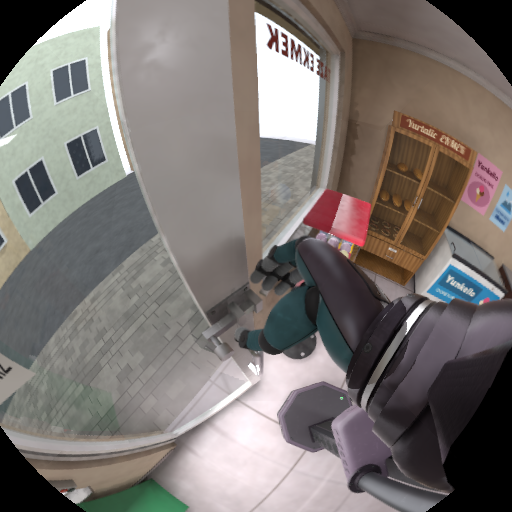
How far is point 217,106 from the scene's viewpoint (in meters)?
0.10

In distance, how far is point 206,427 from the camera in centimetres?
96.2

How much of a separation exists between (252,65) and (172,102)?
1.326 ft

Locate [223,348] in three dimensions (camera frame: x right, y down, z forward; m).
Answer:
(-0.041, 0.117, 0.211)

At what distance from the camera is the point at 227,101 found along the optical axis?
10.2 cm

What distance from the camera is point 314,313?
0.09 metres

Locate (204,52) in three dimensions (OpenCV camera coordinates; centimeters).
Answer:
(-3.4, -13.5, 6.5)

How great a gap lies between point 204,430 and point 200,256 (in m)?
1.59

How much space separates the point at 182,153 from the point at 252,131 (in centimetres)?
38.1

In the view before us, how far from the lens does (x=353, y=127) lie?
1424mm

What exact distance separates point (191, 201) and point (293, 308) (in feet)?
0.35

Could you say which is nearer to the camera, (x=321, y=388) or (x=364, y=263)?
(x=321, y=388)

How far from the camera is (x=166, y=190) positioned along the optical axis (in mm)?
115

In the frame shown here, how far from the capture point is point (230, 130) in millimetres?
120

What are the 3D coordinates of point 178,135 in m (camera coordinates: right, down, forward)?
(-0.051, -0.080, 0.097)

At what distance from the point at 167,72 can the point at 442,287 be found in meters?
2.36

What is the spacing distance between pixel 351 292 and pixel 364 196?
7.531 ft

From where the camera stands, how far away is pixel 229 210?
0.551 ft

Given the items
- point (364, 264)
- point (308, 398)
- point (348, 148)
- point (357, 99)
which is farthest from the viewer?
point (364, 264)

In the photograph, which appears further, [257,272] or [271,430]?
[271,430]

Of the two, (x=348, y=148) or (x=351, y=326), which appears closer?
(x=351, y=326)

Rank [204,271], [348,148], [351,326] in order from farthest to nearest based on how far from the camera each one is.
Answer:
1. [348,148]
2. [204,271]
3. [351,326]

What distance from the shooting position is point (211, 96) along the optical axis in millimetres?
93
